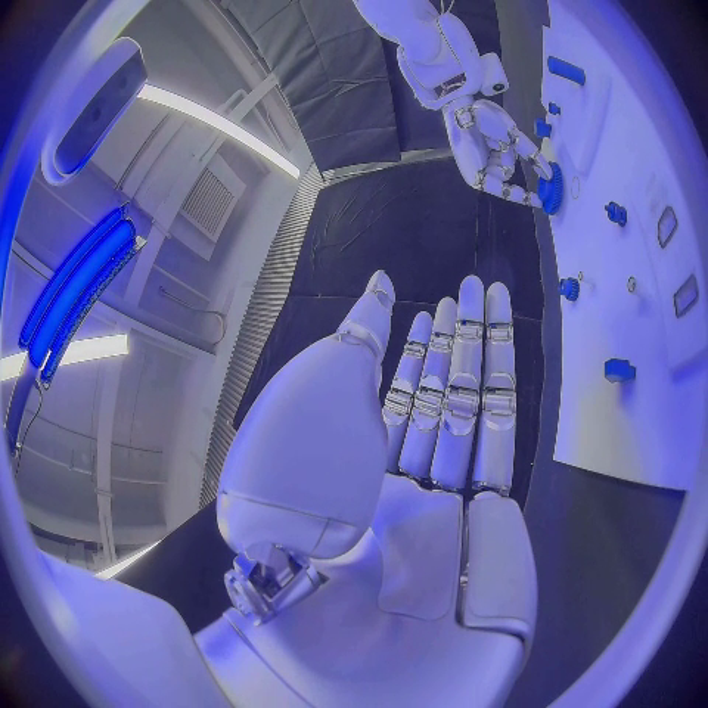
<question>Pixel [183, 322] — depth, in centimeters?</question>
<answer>154.5 centimeters</answer>
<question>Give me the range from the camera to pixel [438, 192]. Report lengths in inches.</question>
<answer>33.8 inches</answer>
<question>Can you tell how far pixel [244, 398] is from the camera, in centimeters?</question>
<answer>110.1 centimeters</answer>
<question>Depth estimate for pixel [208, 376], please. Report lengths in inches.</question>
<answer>59.7 inches</answer>
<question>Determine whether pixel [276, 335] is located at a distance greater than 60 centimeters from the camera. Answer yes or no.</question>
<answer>yes</answer>
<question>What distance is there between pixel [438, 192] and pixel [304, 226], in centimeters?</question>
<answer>91.6 centimeters</answer>
